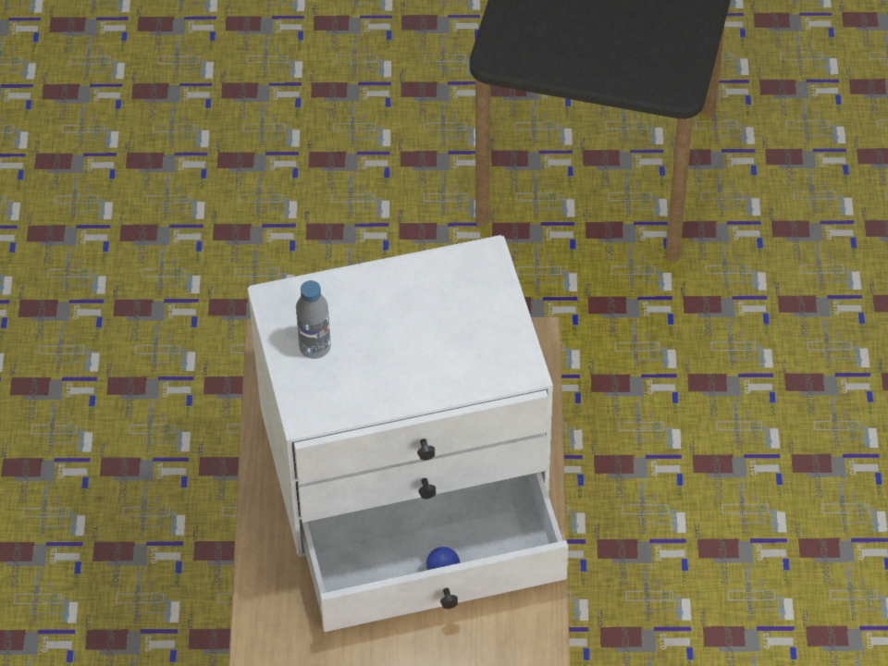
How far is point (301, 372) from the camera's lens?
13.915ft

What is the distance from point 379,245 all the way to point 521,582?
1340 millimetres

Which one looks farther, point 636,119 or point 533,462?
point 636,119

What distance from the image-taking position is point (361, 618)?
14.241ft

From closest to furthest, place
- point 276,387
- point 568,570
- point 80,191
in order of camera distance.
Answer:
1. point 276,387
2. point 568,570
3. point 80,191

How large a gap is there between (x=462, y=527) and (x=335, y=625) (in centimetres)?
26.6

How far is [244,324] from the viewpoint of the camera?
5458 millimetres

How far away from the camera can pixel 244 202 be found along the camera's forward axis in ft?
18.48

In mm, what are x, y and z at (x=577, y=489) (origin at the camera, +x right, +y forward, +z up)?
(246, 5231, -288)

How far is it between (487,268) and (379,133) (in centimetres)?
142.8

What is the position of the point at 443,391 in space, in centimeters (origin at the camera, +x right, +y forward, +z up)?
(-0.1, 421.8, -8.7)

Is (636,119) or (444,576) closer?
(444,576)

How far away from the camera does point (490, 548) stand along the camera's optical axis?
4429mm

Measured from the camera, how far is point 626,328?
17.859 ft

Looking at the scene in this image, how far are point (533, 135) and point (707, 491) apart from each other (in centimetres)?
90.3

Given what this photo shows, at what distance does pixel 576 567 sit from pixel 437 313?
97.9 centimetres

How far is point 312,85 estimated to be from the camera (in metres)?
5.81

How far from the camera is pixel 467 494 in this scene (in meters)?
4.49

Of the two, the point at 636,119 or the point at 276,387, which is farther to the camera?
the point at 636,119

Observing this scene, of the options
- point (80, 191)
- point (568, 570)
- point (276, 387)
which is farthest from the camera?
point (80, 191)

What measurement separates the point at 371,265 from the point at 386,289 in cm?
5.2

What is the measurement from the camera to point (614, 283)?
18.067 feet

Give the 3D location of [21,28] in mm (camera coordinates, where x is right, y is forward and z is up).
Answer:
(-876, 5908, 632)
